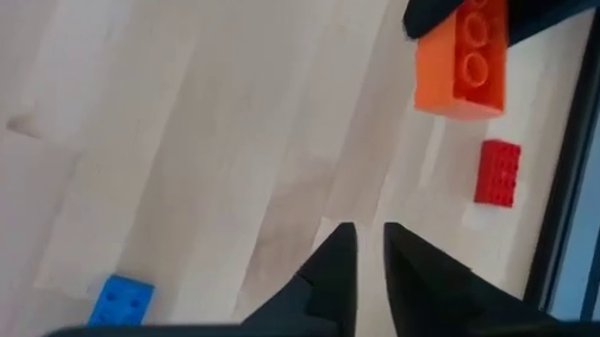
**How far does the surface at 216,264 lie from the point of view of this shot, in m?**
about 0.310 m

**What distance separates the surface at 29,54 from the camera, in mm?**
about 281 mm

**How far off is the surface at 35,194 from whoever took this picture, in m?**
about 0.280 m

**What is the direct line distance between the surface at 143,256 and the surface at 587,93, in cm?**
about 47.0 cm

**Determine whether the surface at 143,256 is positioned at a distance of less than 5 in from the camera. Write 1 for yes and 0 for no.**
0

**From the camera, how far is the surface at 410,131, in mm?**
about 357 mm

